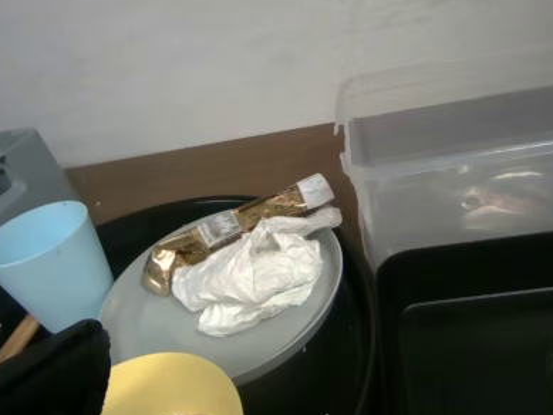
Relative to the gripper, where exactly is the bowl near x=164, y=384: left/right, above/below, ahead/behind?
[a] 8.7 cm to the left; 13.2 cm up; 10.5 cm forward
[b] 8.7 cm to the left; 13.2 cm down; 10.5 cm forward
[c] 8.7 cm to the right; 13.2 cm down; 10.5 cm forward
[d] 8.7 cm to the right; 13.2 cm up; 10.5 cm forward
[b] 8.7 cm to the left; 13.2 cm down; 10.5 cm forward

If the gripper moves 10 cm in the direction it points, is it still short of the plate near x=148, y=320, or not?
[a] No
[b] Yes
[b] Yes

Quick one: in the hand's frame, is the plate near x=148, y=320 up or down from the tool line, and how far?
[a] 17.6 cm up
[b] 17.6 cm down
[b] 17.6 cm down

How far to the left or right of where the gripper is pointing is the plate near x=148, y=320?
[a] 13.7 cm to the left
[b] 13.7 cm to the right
[a] 13.7 cm to the left

